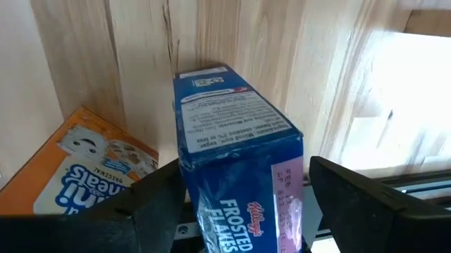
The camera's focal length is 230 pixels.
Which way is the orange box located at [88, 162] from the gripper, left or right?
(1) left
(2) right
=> (1) left
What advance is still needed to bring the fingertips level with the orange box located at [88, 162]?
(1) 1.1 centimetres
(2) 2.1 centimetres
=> (2) 2.1 centimetres
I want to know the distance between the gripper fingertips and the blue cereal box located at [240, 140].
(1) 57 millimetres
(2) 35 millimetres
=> (2) 35 millimetres
